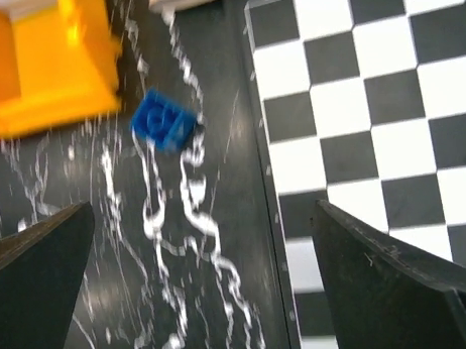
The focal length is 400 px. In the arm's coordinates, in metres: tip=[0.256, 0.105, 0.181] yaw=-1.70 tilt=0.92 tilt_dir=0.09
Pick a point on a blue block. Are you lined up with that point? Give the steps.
Blue block: at (160, 120)
Where the gripper would land if lowered straight down: (258, 190)
Offset right in the image: about -0.071 m
Offset up in the image: about 0.051 m
Image right, in the arm's axes = (cos(yaw), sin(yaw)) = (cos(-1.70), sin(-1.70)) = (-0.129, -0.992)
Image up, in the arm's axes = (-sin(yaw), cos(yaw)) = (0.992, -0.129)
Move = offset right * image right + offset up * image up = -0.071 * (-0.129, -0.992) + 0.051 * (0.992, -0.129) = (0.060, 0.064) m
Target = tip + move = (0.256, 0.105) + (0.060, 0.064) = (0.316, 0.169) m
Distance to move = sqrt(0.060^2 + 0.064^2) = 0.088 m
Lined up (within 0.02 m)? 0.088 >= 0.02, so no
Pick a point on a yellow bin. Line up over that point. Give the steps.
Yellow bin: at (39, 72)
Where the gripper would land if lowered straight down: (258, 190)
Offset right in the image: about -0.205 m
Offset up in the image: about 0.104 m
Image right, in the arm's axes = (cos(yaw), sin(yaw)) = (cos(-1.70), sin(-1.70)) = (-0.129, -0.992)
Image up, in the arm's axes = (-sin(yaw), cos(yaw)) = (0.992, -0.129)
Move = offset right * image right + offset up * image up = -0.205 * (-0.129, -0.992) + 0.104 * (0.992, -0.129) = (0.130, 0.190) m
Target = tip + move = (0.256, 0.105) + (0.130, 0.190) = (0.386, 0.295) m
Distance to move = sqrt(0.130^2 + 0.190^2) = 0.230 m
Already lined up (within 0.02 m)? 0.230 >= 0.02, so no
